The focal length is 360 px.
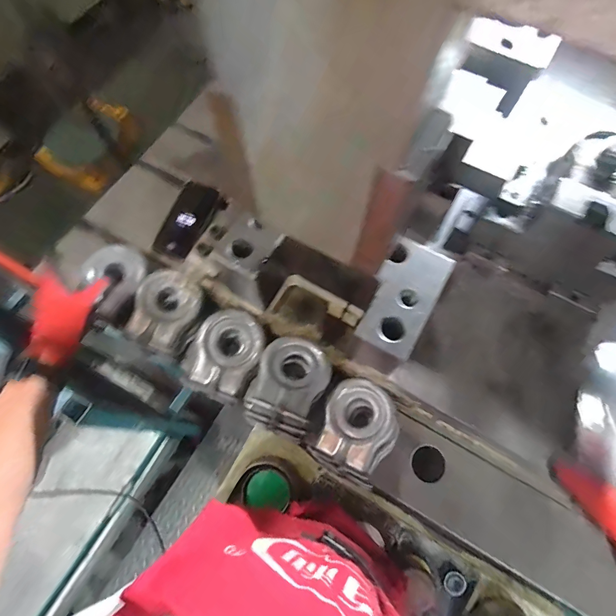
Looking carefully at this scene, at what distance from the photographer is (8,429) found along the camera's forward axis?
364 millimetres

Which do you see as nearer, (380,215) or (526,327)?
(380,215)

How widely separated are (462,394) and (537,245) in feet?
0.717

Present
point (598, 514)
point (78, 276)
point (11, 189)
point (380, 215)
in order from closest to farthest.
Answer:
1. point (380, 215)
2. point (598, 514)
3. point (78, 276)
4. point (11, 189)

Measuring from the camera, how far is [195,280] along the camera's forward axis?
47.2 cm

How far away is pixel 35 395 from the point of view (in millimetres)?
394

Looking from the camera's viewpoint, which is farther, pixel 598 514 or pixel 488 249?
pixel 488 249

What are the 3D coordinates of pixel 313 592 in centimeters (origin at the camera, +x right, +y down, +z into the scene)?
(0.4, 20.1, 25.4)

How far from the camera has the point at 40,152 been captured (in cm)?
178.1

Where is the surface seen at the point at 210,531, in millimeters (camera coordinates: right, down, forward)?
(-77, 177, 285)

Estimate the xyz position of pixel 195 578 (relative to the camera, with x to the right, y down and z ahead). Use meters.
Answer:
(-0.074, 0.176, 0.235)

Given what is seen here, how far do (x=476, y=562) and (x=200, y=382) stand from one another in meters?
0.459

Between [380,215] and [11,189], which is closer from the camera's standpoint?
[380,215]

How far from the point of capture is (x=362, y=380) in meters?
0.512

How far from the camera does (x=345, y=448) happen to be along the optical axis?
0.476 metres

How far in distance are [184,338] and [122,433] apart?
52.6cm

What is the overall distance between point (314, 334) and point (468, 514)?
0.348 m

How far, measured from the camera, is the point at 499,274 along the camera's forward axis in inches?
19.88

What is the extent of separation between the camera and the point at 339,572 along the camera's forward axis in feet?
0.965

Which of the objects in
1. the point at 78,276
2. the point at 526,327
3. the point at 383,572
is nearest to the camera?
the point at 383,572

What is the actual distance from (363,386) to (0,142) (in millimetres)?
2307

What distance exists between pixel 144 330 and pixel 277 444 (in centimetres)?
26.4

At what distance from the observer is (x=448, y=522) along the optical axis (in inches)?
20.62
